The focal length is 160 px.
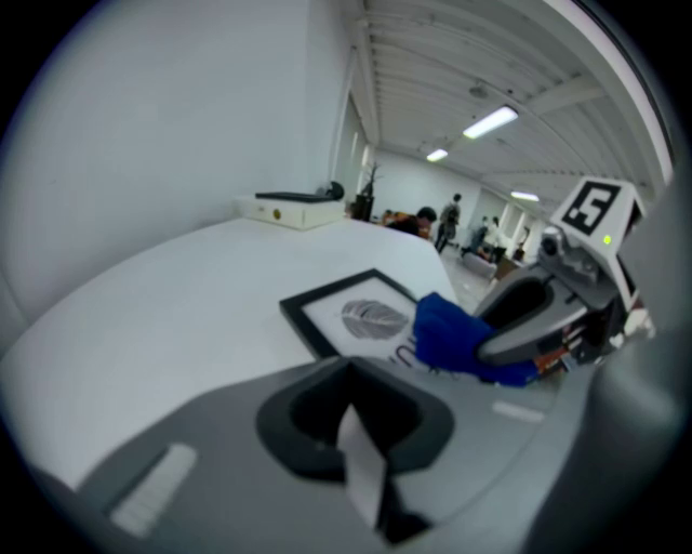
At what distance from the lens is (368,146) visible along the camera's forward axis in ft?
12.149

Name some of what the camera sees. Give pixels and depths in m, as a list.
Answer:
- cloth [449, 330]: 0.117 m

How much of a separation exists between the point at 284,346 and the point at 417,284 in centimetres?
21.9

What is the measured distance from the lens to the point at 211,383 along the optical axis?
0.087 metres

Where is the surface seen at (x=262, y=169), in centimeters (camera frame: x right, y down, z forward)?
(-38.2, -48.9, 61.9)

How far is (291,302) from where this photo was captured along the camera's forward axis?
6.25 inches

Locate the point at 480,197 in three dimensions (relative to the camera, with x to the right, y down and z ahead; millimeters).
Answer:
(3875, -2293, 3673)

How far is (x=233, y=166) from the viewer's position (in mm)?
462

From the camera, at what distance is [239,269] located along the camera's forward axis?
0.213 meters

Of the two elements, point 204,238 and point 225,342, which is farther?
point 204,238

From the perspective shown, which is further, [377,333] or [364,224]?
[364,224]

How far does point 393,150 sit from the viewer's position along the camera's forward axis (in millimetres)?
3751

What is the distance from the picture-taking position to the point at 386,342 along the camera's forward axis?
0.141m

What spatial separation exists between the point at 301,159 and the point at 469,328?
1196 millimetres

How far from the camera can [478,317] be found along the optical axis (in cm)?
13.5

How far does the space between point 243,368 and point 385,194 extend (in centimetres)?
494.1

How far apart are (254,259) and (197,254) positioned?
0.380 feet

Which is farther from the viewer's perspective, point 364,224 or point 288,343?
point 364,224
